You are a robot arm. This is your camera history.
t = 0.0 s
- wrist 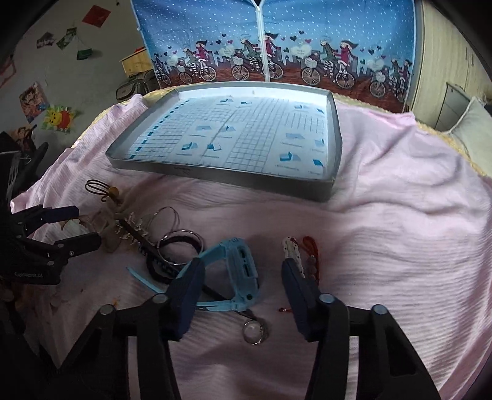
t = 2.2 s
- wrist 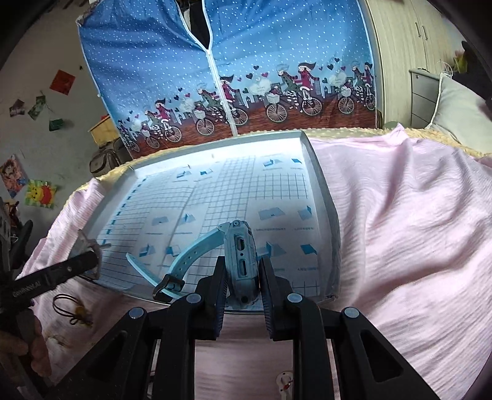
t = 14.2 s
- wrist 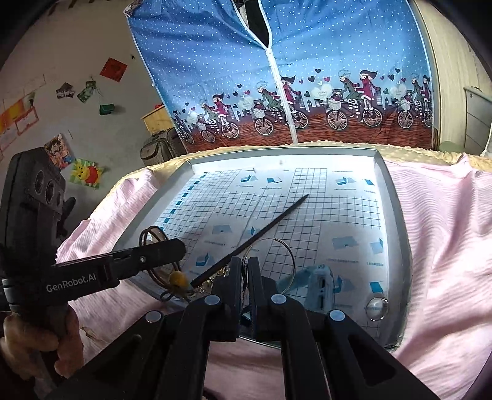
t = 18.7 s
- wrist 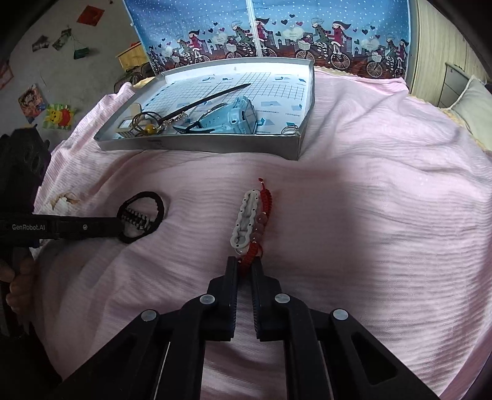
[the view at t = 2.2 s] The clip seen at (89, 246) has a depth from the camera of 148 millimeters.
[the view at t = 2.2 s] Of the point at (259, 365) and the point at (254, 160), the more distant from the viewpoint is the point at (254, 160).
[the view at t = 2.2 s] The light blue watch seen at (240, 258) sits 104 millimeters from the camera.
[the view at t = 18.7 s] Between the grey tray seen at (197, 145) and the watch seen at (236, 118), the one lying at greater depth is the grey tray.
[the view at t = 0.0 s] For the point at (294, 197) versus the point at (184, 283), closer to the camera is the point at (184, 283).
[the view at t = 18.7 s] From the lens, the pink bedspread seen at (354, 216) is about 124 millimeters away.
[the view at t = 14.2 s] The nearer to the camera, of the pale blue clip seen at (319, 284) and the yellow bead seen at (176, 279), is the pale blue clip.
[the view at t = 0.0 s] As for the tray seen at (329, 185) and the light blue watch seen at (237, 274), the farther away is the tray.
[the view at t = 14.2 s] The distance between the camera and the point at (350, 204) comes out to 198 millimeters.
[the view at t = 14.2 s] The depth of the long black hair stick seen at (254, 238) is 208 millimeters.
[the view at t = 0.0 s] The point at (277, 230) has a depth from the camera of 171 millimeters.
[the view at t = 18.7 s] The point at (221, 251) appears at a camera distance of 131 millimeters.
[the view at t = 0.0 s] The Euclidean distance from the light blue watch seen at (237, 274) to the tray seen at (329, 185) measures 115 millimeters.
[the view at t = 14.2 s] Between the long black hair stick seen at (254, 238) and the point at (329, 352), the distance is 158 millimeters.
